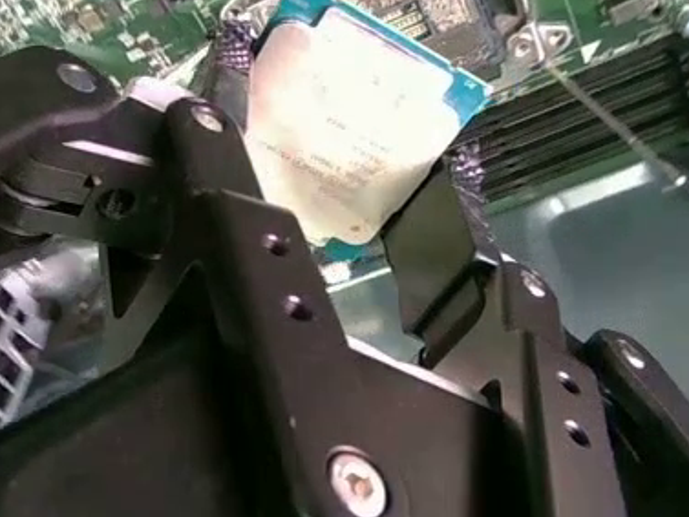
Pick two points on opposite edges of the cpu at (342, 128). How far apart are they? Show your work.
True span ≈ 4.3 cm
Edge pixels: (247, 70), (425, 178)
Span in pixels = √((425 - 247)² + (178 - 70)²) = 208 px
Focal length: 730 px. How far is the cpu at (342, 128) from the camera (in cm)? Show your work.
Distance from the camera = focal length × true span / span in pixels = 730 × 4.3 / 208 = 15.1 cm
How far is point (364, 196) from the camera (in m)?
0.15
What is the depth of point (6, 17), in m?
0.25
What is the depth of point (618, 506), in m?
0.08
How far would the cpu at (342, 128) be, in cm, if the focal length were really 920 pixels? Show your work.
Distance from the camera = focal length × true span / span in pixels = 920 × 4.3 / 208 = 19.0 cm
